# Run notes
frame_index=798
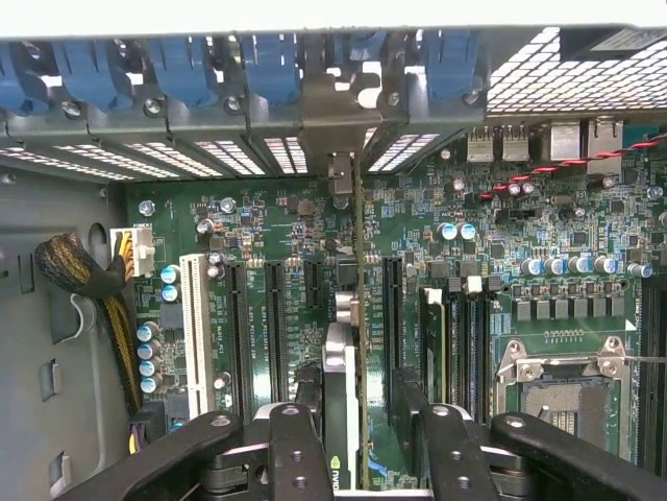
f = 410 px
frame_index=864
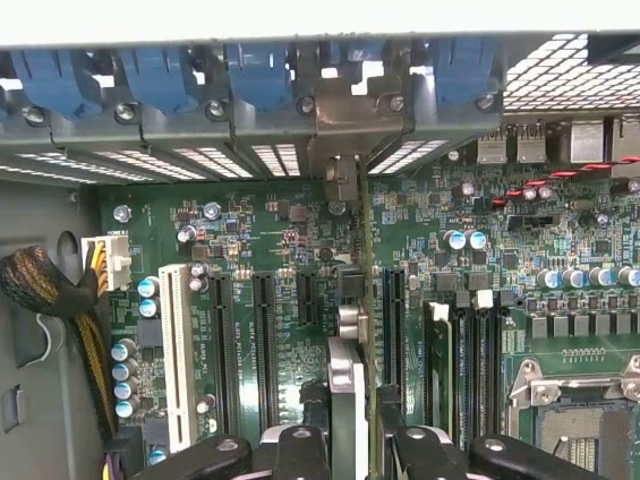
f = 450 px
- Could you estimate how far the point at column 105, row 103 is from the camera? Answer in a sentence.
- The distance between the lens and the point at column 105, row 103 is 10 centimetres.
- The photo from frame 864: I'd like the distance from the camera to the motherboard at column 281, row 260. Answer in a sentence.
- The motherboard at column 281, row 260 is at a depth of 21 centimetres.
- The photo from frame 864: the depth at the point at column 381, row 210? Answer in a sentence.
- The point at column 381, row 210 appears at a camera distance of 21 centimetres.
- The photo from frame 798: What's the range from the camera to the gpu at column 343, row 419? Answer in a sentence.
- The z-distance from the camera to the gpu at column 343, row 419 is 14 centimetres.
